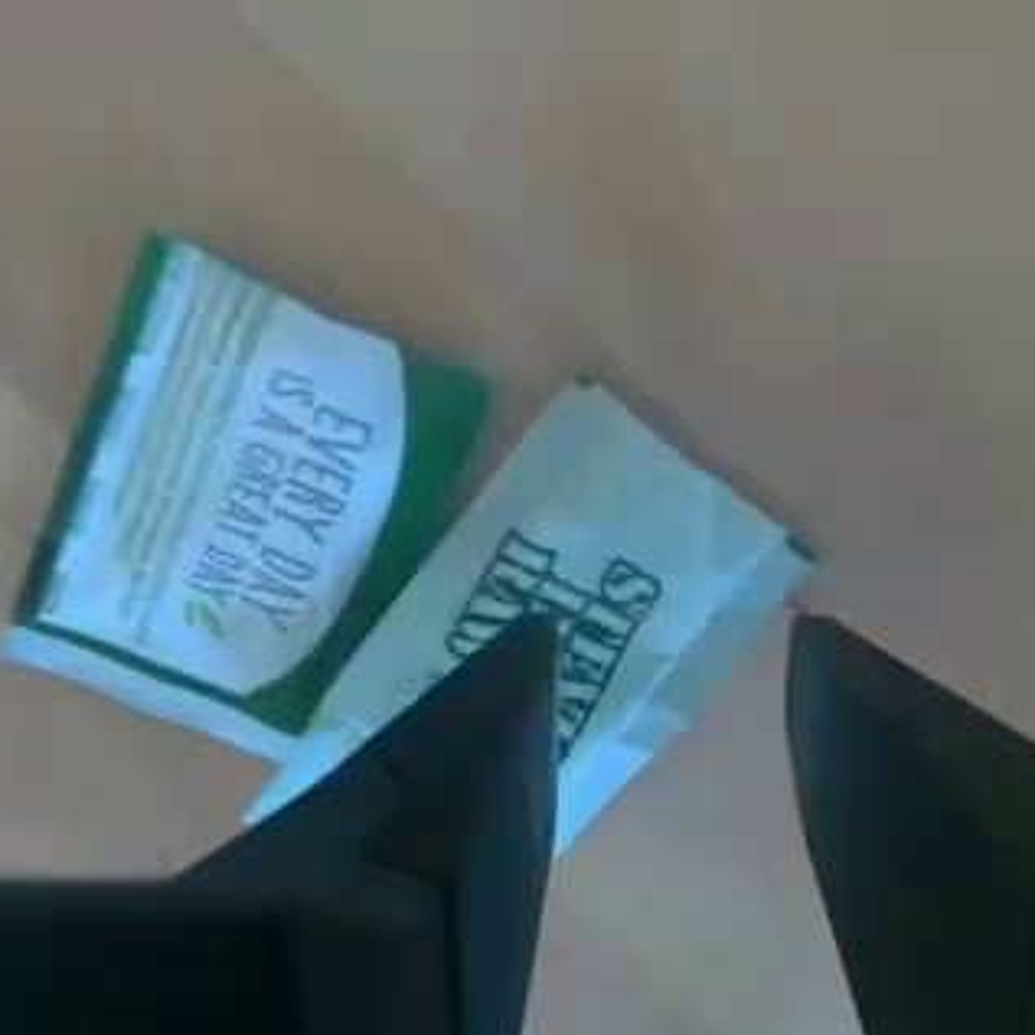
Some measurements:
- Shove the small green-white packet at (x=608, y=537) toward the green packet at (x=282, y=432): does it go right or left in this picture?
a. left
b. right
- a.
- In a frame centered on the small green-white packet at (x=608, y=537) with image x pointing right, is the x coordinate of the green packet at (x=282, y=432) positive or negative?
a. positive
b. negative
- b.
